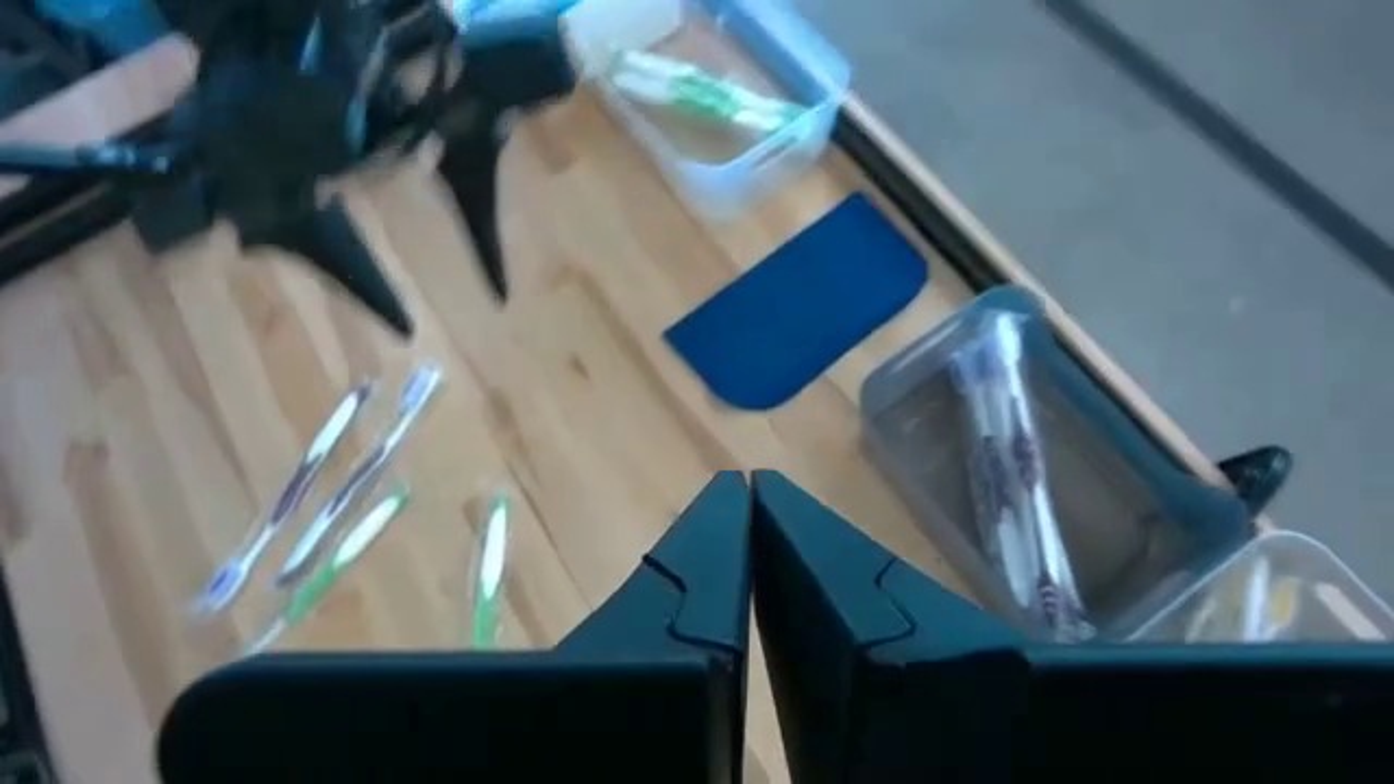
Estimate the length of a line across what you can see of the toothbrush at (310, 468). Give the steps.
True size ≈ 20.1 cm
Edge pixels: (203, 614), (373, 383)
Apparent size = sqrt((373 - 203)^2 + (614 - 383)^2) = 287 px
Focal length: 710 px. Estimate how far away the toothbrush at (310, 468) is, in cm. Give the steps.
Depth = focal length * true size / apparent size = 710 * 20.1 / 287 = 49.7 cm
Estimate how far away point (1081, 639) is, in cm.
39.5
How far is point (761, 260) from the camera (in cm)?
55.9
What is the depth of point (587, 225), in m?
0.586
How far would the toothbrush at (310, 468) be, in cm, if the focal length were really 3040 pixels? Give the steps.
Depth = focal length * true size / apparent size = 3040 * 20.1 / 287 = 212.9 cm
